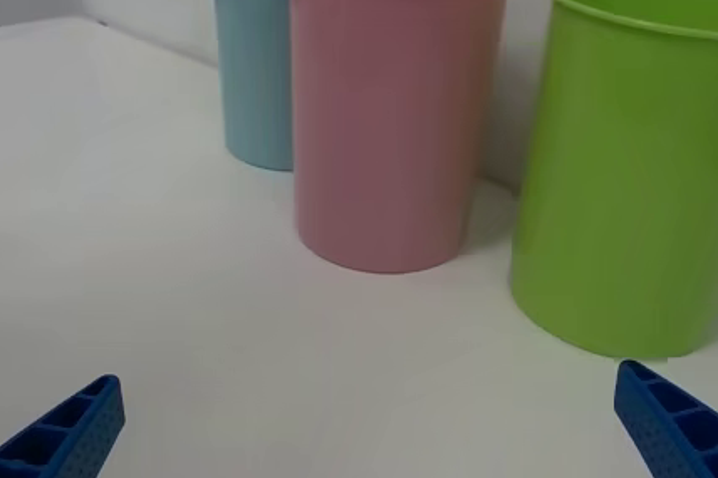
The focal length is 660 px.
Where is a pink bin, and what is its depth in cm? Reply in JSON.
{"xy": [393, 79], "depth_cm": 43.5}
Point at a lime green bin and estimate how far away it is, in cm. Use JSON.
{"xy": [653, 141], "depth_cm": 36.9}
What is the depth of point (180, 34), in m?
0.963
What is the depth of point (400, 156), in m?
0.464
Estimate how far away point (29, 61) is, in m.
0.915
